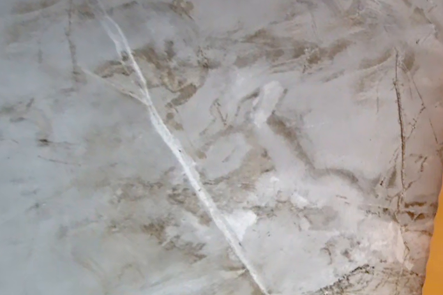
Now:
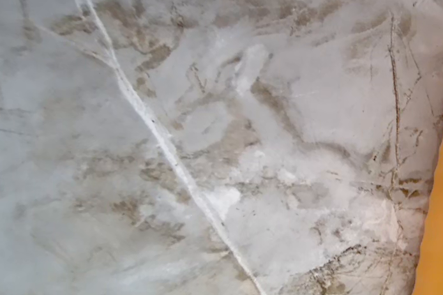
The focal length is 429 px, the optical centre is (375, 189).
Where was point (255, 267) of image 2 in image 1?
[269, 285]
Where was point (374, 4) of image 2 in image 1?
[379, 42]
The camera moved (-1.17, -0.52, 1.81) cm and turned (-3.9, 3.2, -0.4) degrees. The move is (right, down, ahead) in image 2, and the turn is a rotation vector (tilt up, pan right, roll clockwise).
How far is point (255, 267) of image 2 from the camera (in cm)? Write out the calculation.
Match in image 1: (269, 285)
Lens distortion: small, but non-square pixels can throw off triangulation
Estimated depth ≈ 25.3 cm
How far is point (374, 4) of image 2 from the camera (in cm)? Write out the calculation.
Match in image 1: (379, 42)
Lens distortion: small, but non-square pixels can throw off triangulation
Estimated depth ≈ 27.3 cm
